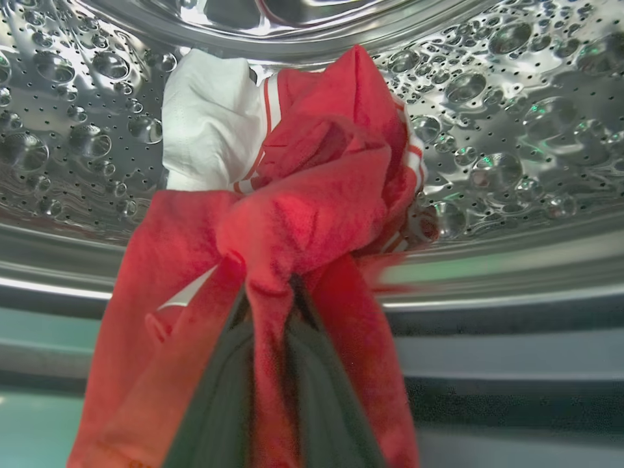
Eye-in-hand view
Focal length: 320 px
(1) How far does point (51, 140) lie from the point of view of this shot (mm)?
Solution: 191 millimetres
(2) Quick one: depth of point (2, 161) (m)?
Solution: 0.171 metres
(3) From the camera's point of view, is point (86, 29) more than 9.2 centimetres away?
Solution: Yep
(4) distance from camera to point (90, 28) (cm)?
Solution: 23.0 centimetres
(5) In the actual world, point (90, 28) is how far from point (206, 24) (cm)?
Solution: 9.5 centimetres
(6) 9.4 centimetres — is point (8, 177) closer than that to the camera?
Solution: Nope
